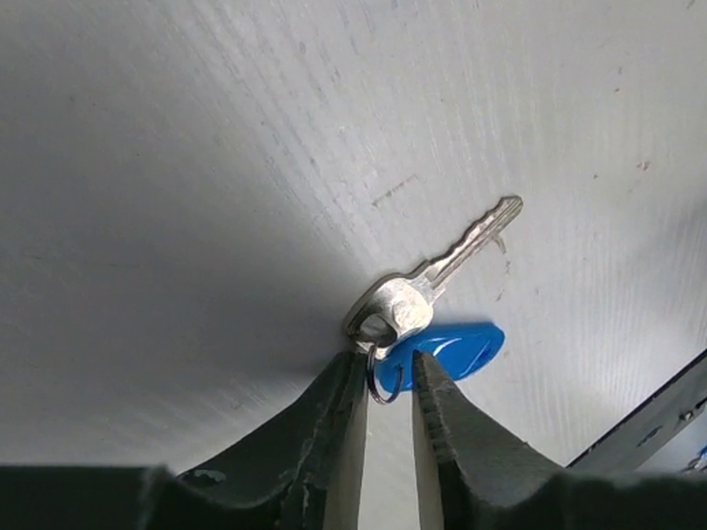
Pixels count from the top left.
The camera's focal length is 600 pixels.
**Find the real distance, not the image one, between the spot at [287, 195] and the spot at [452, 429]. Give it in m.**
Just about 0.049 metres.

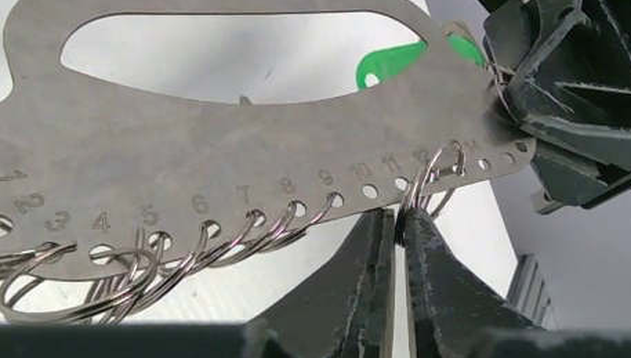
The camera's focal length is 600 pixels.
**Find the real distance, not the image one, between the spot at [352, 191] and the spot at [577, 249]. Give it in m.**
Just about 0.659 metres.

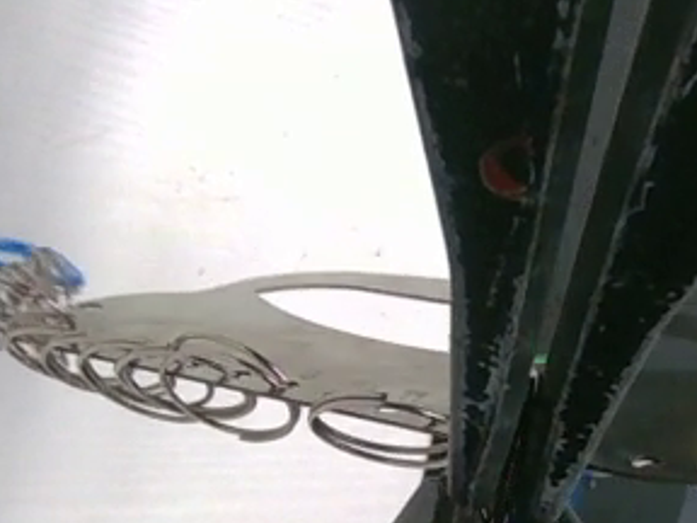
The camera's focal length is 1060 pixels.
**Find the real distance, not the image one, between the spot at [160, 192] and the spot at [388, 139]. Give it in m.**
Just about 0.082 metres.

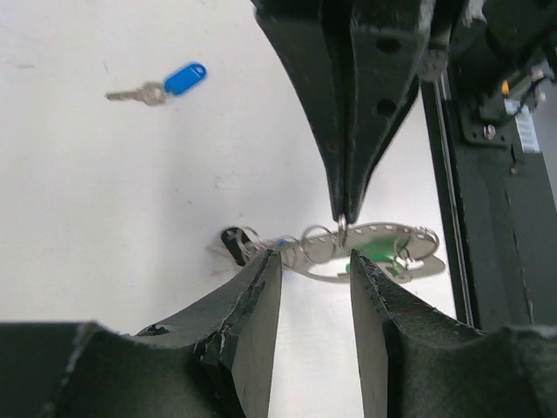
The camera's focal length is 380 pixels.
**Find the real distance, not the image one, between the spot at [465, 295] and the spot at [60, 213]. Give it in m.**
Just about 0.391 metres.

